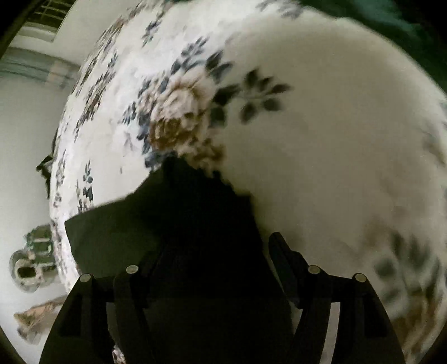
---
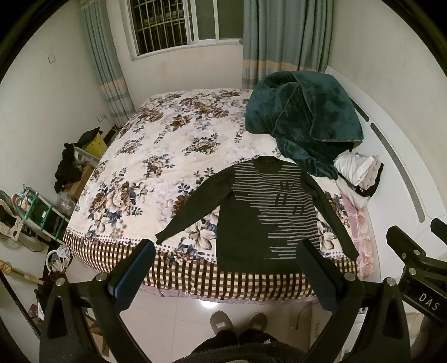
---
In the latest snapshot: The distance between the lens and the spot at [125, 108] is 69.8 inches.
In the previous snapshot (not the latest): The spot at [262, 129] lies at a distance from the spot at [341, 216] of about 3.6 inches.
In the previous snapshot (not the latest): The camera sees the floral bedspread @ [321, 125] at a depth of 4.3 inches.
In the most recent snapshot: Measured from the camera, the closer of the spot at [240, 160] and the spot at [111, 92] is the spot at [240, 160].
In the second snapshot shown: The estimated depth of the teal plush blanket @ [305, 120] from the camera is 37.4 inches.
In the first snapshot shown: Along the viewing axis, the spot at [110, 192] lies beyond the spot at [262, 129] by 4.7 inches.
